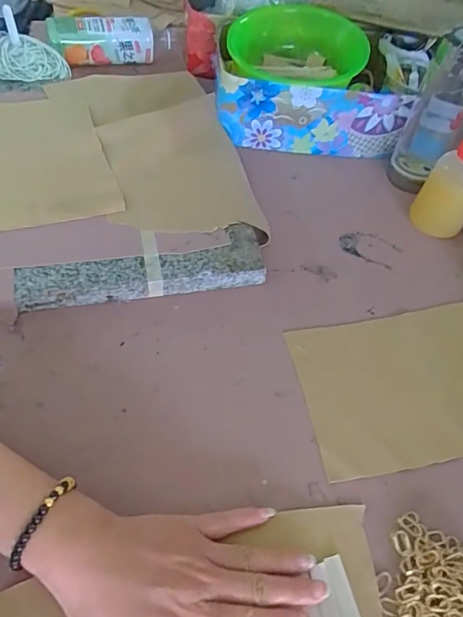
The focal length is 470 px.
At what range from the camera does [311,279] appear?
52.0 centimetres

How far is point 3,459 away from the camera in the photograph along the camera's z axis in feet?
1.074

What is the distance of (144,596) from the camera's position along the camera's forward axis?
293 mm

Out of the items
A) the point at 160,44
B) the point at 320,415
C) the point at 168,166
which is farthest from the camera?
the point at 160,44

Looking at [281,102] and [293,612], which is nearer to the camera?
[293,612]

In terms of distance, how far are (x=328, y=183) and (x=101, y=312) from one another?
351 mm

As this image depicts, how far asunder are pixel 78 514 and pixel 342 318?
30.6cm

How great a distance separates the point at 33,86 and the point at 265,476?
0.592 metres

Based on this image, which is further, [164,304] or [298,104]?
[298,104]

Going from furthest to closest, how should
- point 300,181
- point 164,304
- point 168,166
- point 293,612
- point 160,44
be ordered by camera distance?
point 160,44 → point 300,181 → point 168,166 → point 164,304 → point 293,612

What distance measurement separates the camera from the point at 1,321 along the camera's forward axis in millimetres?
444

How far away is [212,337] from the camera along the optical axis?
18.03 inches

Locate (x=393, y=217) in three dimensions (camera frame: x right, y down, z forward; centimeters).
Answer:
(20.7, -11.7, 58.7)

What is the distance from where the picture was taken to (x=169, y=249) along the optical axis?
49.0cm

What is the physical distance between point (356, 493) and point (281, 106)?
469 millimetres

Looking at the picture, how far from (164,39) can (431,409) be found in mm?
707

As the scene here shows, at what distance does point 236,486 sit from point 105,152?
0.416 metres

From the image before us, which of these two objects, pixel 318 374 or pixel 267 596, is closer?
pixel 267 596

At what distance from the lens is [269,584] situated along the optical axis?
12.74 inches

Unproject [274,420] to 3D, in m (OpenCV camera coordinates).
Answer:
(0.038, 0.097, 0.414)

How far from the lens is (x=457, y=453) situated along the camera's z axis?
0.412m

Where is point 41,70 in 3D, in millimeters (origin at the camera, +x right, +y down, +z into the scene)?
(-272, -341, 656)

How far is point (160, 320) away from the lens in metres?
0.463
